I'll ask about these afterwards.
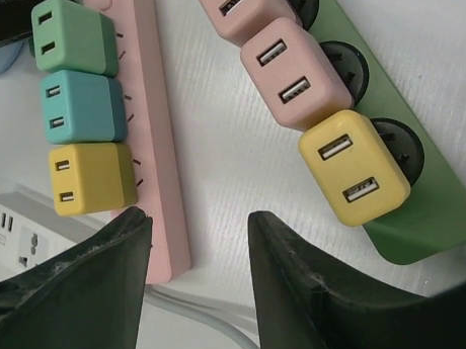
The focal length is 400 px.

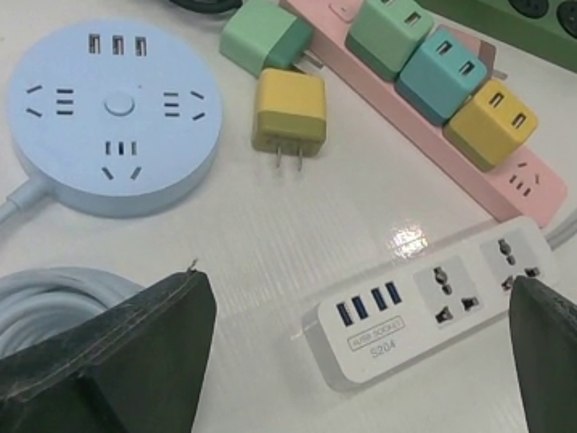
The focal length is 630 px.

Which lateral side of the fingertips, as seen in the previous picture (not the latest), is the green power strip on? right
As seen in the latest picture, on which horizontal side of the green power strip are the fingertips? left
